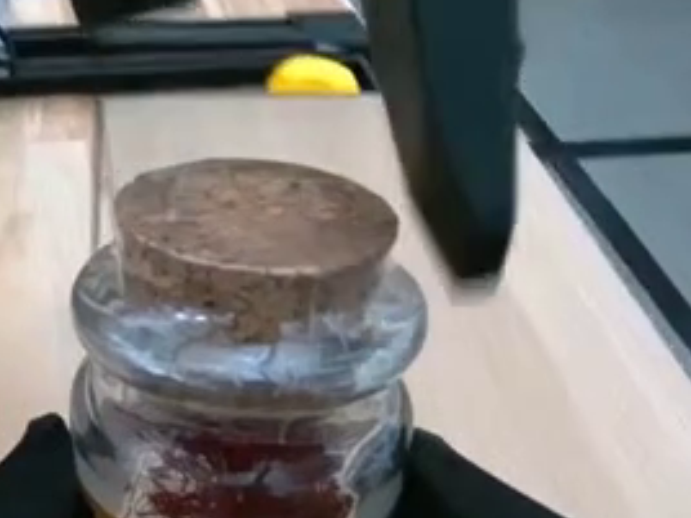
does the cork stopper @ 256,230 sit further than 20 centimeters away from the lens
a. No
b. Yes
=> a.
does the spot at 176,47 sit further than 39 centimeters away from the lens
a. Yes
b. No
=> a.
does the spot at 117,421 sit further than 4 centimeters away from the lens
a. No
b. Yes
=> b.
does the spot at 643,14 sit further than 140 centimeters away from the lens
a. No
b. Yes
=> b.
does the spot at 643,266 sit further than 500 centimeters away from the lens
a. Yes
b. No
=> b.
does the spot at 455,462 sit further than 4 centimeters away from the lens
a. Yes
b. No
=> a.
